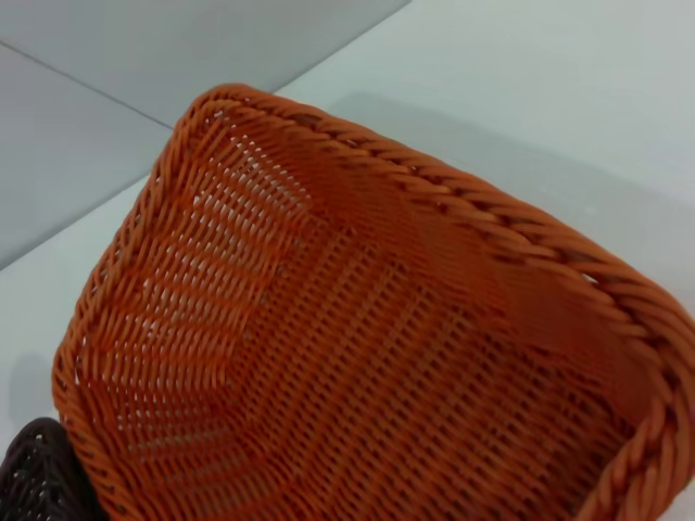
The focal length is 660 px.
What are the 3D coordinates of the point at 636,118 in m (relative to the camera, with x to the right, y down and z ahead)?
(0.138, -0.070, 0.324)

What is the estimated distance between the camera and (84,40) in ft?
1.31

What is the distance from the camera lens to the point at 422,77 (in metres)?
0.39

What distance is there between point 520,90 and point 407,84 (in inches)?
2.75

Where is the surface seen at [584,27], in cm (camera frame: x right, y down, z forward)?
(12.3, -12.6, 35.6)

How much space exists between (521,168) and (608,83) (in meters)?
0.06

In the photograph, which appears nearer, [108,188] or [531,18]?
[531,18]

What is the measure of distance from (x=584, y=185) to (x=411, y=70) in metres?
0.13

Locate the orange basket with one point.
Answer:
[359,348]

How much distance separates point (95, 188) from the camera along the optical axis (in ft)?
1.68

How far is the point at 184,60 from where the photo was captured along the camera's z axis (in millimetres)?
422

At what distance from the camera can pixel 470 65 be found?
0.38 metres

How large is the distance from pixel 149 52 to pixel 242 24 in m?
0.06

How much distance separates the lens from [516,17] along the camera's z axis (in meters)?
0.38

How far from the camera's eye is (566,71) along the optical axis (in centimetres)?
35.0

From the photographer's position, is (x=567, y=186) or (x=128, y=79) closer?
(x=567, y=186)

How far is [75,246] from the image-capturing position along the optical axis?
51.4 cm

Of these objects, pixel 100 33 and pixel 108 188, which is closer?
pixel 100 33
